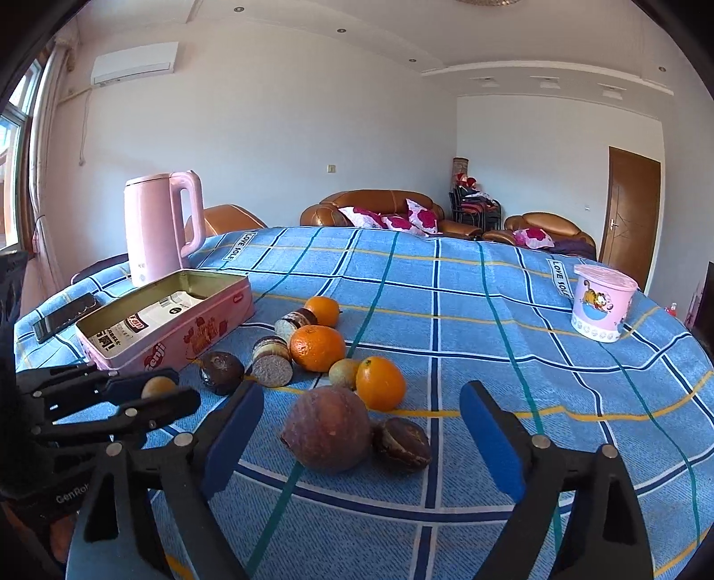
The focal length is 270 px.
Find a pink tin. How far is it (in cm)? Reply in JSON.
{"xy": [591, 307], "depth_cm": 25.9}
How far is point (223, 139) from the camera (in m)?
1.85
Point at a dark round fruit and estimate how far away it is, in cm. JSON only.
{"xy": [400, 441], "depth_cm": 12.9}
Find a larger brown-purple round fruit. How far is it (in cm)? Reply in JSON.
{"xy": [325, 432], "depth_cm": 12.2}
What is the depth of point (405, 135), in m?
3.14
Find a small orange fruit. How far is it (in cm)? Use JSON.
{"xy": [316, 347], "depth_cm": 20.7}
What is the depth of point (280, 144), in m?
2.22
